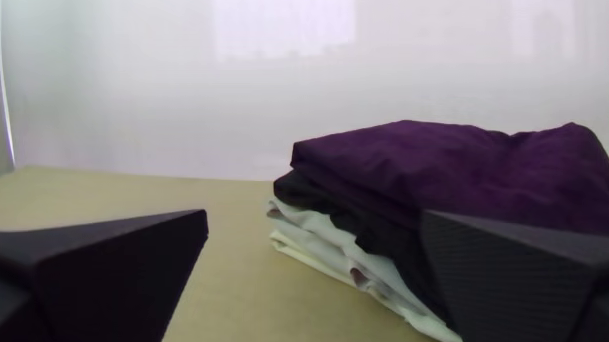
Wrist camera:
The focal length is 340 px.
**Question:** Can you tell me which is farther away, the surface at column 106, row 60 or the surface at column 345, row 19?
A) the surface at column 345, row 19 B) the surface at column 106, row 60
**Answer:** B)

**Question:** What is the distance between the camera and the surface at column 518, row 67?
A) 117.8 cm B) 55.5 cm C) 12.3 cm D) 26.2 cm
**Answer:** B)

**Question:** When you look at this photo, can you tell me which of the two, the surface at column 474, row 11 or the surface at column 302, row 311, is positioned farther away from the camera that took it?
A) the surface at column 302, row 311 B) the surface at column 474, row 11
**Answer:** B)

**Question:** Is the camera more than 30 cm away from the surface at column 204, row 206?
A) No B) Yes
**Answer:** B)

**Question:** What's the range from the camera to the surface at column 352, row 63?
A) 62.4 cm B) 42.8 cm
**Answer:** A)

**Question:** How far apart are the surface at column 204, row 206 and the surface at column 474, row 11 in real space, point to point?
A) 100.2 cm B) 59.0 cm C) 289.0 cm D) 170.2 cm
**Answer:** B)

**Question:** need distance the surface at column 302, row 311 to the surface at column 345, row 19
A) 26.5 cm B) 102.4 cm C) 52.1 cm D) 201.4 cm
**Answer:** C)

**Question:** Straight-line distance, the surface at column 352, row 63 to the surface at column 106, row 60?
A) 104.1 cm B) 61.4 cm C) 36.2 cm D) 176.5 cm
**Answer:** B)

